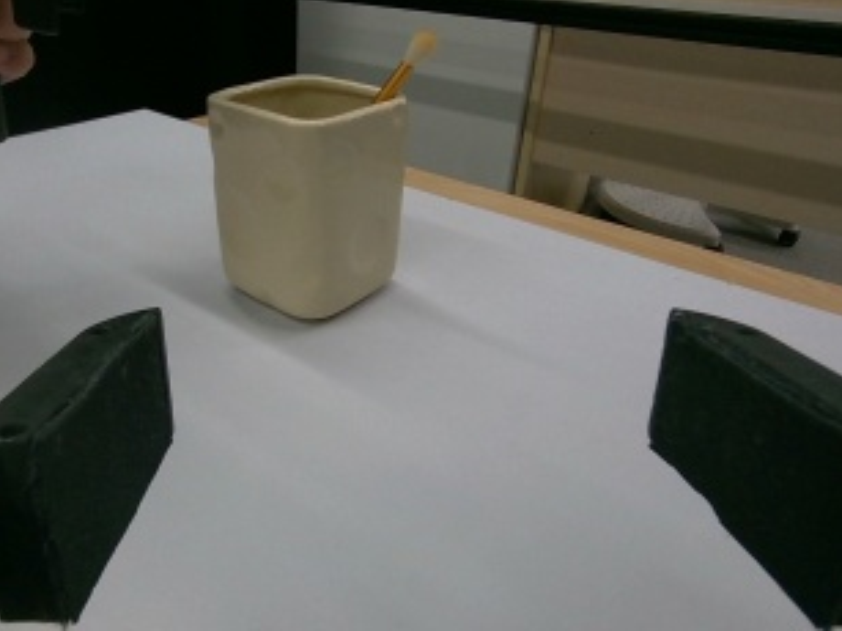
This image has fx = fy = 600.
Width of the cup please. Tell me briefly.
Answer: Close to 94 millimeters.
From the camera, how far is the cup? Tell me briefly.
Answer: Maybe 270 millimeters.
